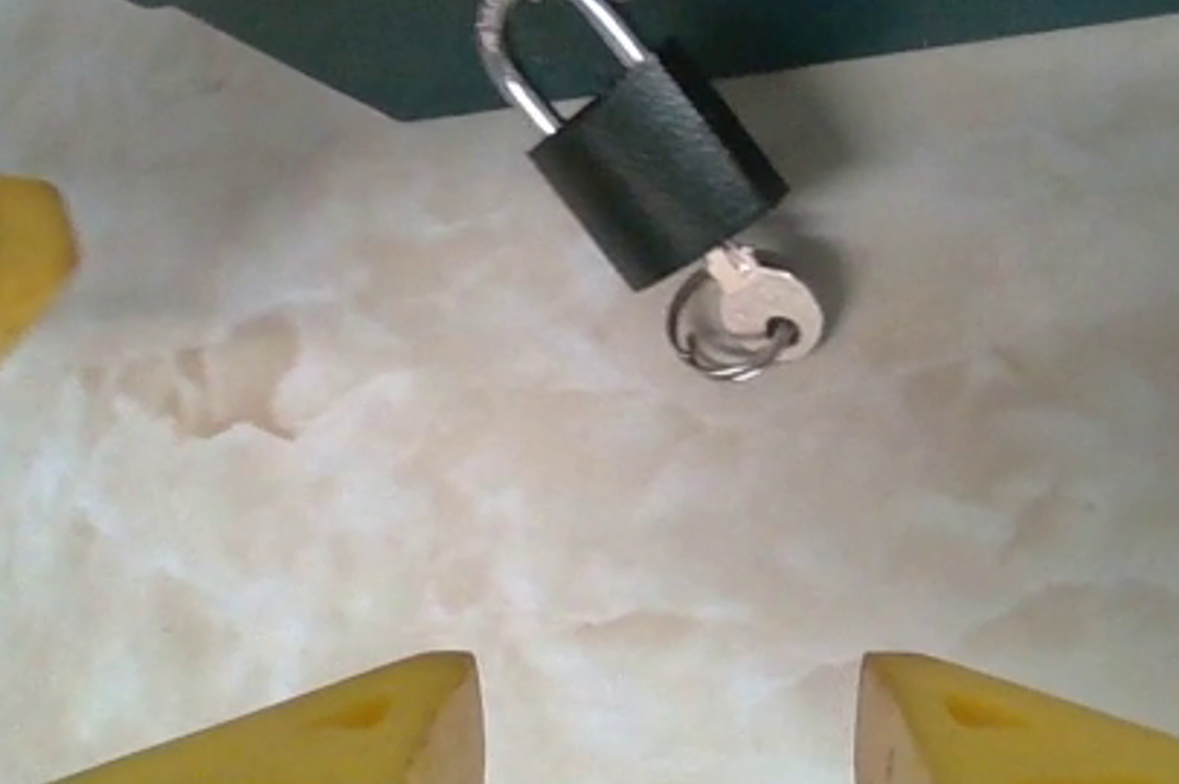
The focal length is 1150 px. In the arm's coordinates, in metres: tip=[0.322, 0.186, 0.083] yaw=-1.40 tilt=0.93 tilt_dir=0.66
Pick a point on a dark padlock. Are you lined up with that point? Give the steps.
Dark padlock: at (651, 164)
Where the gripper would land if it went straight down: (958, 694)
Gap right in the image ≈ -0.025 m
Gap up in the image ≈ 0.070 m
Image right, in the arm's axes = (cos(yaw), sin(yaw)) = (cos(-1.40), sin(-1.40)) = (0.170, -0.985)
Image up, in the arm's axes = (-sin(yaw), cos(yaw)) = (0.985, 0.170)
Move = gap right × image right + gap up × image up = -0.025 × (0.170, -0.985) + 0.070 × (0.985, 0.170) = (0.065, 0.037) m
New position = tip + move = (0.322, 0.186) + (0.065, 0.037) = (0.387, 0.223) m
Length of the move = √(0.065² + 0.037²) = 0.075 m
Lined up (within 0.02 m)? 0.075 ≥ 0.02, so no
